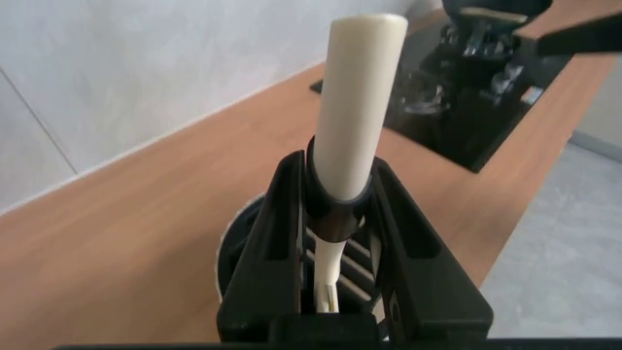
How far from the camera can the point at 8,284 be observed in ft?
1.305

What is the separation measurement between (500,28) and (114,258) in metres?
1.125

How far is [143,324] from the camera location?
374 millimetres

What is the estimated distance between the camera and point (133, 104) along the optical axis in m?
0.566

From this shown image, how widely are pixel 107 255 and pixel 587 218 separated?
222.7cm

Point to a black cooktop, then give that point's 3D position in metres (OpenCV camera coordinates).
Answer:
(466, 87), at (0.420, -0.241, 0.822)

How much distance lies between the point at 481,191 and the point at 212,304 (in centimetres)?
49.6

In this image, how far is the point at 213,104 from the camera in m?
0.696

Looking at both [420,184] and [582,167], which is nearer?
[420,184]

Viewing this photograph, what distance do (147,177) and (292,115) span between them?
1.059ft

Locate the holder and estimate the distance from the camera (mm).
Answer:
(233, 242), 229 mm

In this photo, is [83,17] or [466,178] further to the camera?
[466,178]

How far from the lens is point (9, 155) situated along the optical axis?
46.5cm

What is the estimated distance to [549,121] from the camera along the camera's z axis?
755mm

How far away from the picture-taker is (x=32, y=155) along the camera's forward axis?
48.7 cm

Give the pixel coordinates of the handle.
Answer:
(355,97)

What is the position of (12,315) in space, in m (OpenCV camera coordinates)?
(-0.358, 0.166, 0.373)

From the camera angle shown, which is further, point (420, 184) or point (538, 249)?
point (538, 249)

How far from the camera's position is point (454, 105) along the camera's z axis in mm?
760

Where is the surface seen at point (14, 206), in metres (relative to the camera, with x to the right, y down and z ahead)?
(-0.464, 0.044, 0.486)
